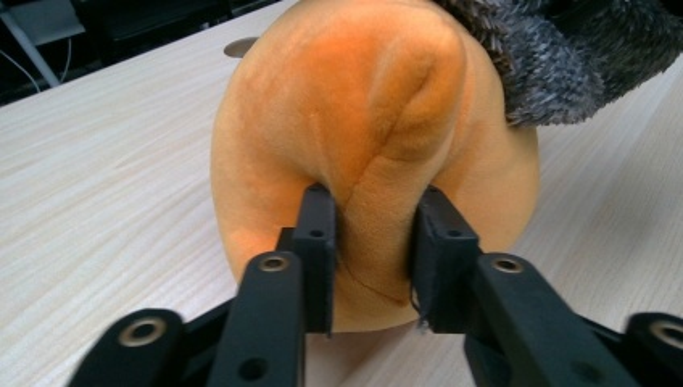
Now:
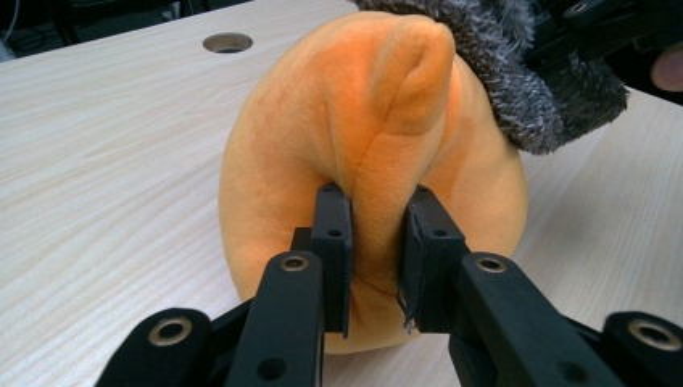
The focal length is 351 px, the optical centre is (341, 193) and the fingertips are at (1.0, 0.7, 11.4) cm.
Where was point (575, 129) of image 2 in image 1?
[618, 86]
